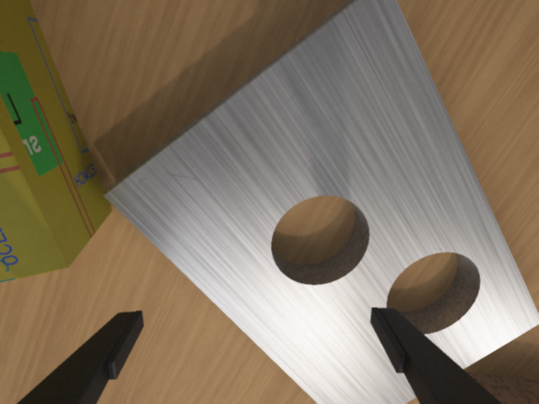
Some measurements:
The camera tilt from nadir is 23 deg.
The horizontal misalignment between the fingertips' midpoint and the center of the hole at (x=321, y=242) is 3.1 centimeters.
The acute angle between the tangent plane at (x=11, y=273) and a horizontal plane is 0 deg.
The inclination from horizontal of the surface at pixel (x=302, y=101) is 0 deg.
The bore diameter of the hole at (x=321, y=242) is 4.0 centimeters.
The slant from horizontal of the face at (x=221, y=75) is 0 deg.
